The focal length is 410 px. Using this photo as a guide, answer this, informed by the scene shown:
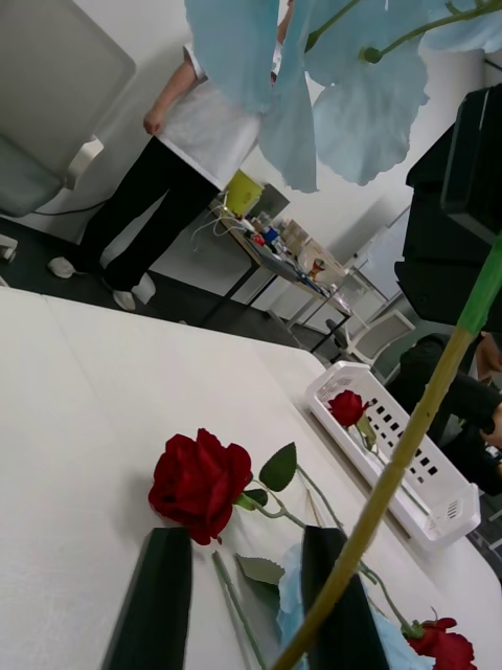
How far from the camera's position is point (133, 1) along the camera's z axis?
5.232 feet

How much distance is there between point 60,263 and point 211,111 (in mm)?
984

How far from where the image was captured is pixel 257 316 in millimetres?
3882

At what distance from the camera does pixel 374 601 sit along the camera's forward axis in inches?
20.24

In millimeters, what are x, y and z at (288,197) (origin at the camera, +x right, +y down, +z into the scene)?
(281, -986, 2927)

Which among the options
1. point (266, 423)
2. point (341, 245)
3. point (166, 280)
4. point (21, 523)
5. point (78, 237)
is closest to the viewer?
point (21, 523)

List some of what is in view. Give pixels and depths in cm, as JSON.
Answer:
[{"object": "red rose", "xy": [200, 484], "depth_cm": 35.0}]

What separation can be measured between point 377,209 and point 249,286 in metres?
1.366

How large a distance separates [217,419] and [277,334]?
3.352 metres

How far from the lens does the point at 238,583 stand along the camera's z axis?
0.377 metres

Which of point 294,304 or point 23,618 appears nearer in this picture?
point 23,618

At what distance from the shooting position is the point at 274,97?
114 millimetres

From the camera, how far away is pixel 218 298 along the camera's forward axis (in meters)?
3.365

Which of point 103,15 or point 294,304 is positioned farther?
point 294,304

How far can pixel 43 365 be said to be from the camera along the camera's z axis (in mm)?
403

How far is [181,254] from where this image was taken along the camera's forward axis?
9.035 ft

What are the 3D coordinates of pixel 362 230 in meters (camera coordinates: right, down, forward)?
(1.062, -0.977, 3.830)

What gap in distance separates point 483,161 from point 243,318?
3409 mm
